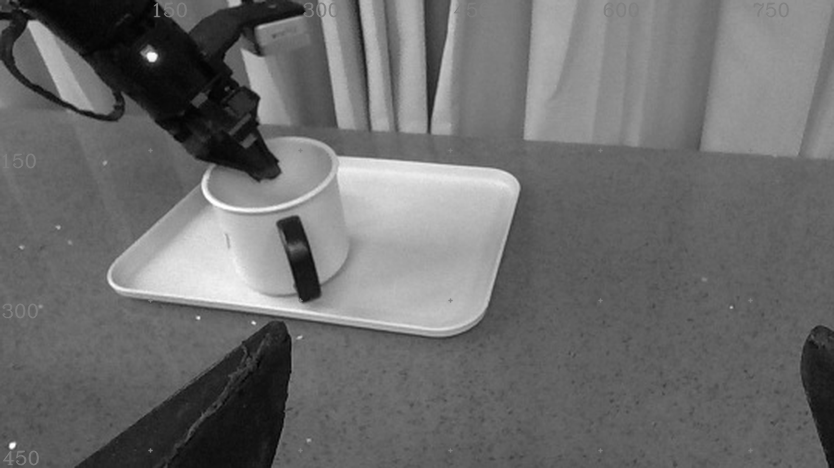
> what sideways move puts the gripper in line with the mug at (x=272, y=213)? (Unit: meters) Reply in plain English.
Maybe 0.159 m left.
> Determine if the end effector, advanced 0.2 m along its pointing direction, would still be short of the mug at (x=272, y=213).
yes
